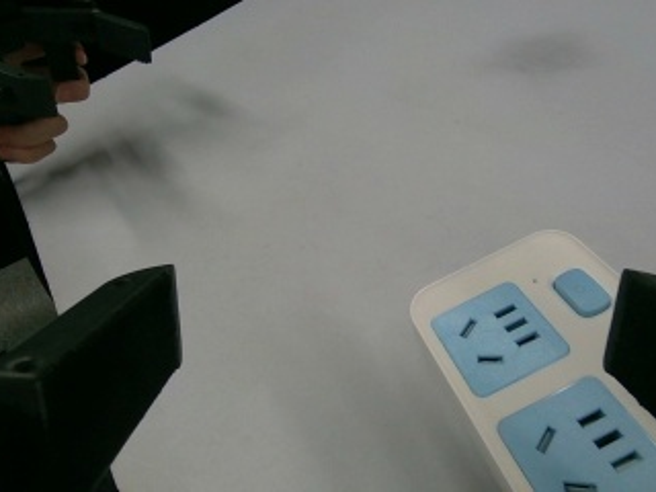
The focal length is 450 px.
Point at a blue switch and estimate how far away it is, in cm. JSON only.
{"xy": [577, 288], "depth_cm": 15.2}
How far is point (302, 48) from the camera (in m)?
0.421
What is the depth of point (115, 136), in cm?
42.3
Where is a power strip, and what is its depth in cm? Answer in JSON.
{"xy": [513, 316], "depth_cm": 15.3}
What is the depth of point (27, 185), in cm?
41.1
